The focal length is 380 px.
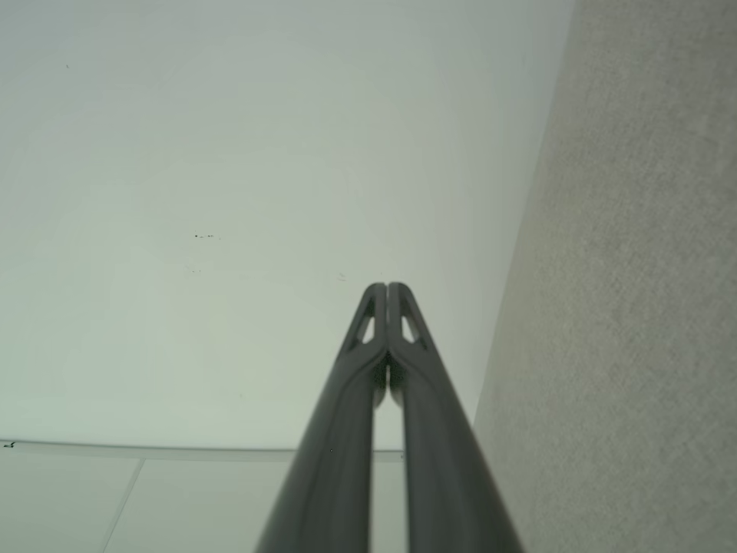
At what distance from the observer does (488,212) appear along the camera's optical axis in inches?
22.85

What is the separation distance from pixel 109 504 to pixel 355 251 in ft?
2.39

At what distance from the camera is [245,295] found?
0.67m

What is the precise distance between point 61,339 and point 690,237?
93.1 cm

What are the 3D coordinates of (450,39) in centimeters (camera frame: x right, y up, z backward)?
(10.7, 31.2, -47.9)

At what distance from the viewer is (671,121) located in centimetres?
16.5

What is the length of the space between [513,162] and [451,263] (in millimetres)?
184

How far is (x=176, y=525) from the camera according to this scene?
28.66 inches

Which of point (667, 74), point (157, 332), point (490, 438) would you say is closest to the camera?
point (667, 74)

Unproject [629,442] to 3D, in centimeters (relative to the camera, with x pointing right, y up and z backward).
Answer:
(14.3, -9.1, -19.5)

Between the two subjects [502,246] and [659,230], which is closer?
[659,230]

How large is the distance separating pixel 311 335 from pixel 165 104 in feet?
1.44

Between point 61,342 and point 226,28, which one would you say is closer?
point 226,28

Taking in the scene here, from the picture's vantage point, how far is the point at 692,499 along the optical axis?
0.15 meters

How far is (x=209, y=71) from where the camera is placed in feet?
1.66

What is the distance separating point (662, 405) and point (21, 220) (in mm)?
844

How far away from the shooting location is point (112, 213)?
59.8 centimetres

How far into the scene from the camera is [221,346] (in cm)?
72.5

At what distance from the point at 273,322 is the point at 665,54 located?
0.65 meters

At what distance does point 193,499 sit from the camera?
30.55 inches

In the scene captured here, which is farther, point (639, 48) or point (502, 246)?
point (502, 246)

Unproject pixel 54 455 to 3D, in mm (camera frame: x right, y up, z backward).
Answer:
(-697, -398, -824)

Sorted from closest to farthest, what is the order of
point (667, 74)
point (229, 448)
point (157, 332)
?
point (667, 74), point (157, 332), point (229, 448)
